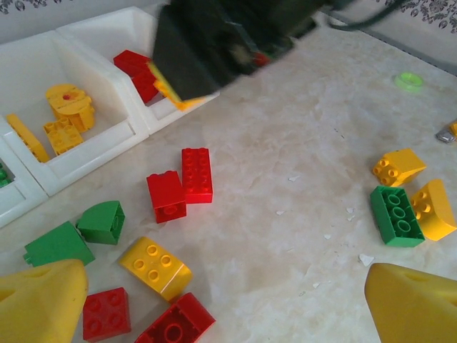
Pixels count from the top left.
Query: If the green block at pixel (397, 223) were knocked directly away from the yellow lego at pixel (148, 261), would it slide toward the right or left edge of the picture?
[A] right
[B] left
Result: A
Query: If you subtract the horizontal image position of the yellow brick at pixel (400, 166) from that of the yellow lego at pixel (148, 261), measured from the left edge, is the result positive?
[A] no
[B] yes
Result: A
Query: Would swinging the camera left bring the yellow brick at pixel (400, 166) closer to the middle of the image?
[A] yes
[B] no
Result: B
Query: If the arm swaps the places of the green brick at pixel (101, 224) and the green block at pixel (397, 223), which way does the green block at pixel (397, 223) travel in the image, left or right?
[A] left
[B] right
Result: A
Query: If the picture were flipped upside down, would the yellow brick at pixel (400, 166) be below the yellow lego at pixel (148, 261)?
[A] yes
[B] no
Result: A
